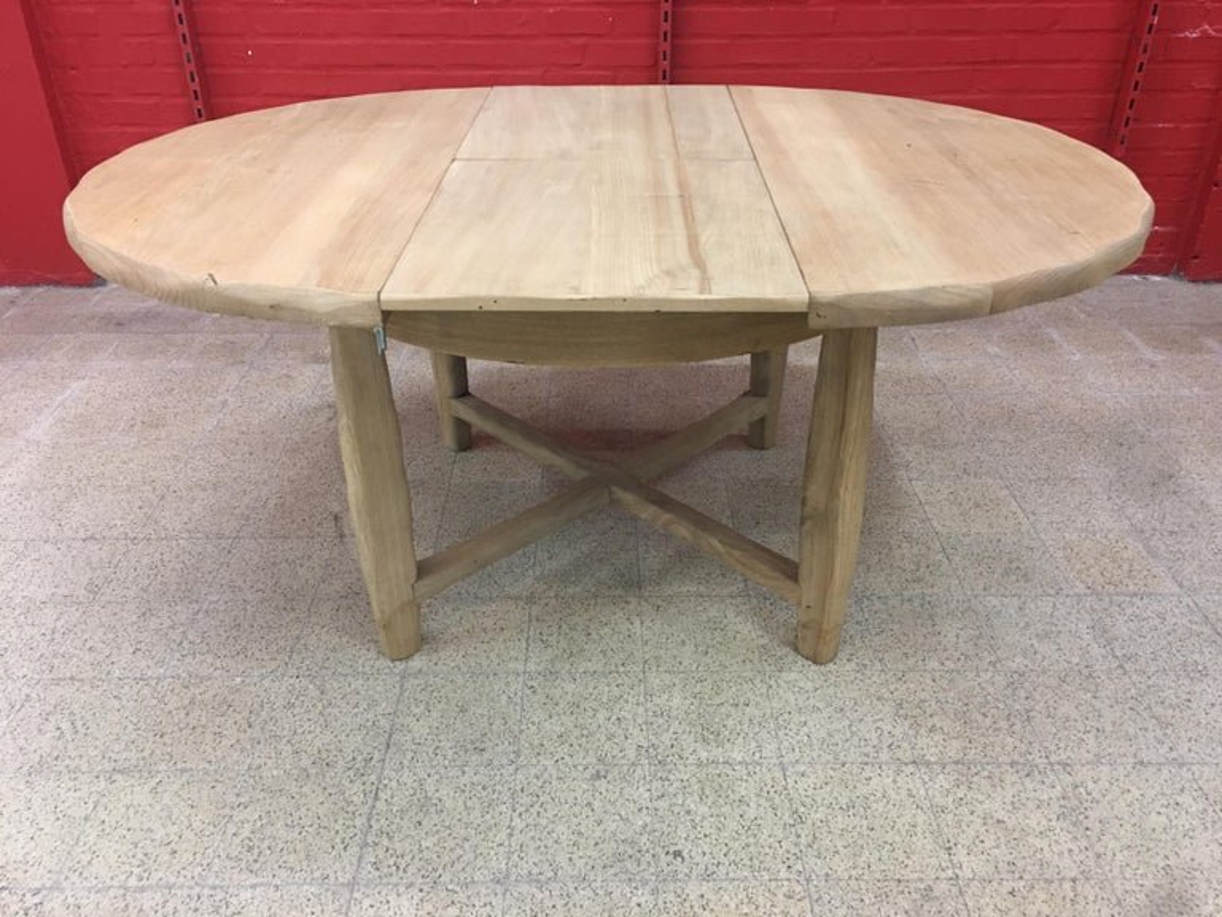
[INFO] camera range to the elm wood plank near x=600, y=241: 6.5 feet
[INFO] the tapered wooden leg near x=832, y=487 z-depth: 7.4 feet
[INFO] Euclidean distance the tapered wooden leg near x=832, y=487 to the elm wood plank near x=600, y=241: 2.0 feet
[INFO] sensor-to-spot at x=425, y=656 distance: 8.0 feet
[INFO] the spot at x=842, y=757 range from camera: 7.3 feet
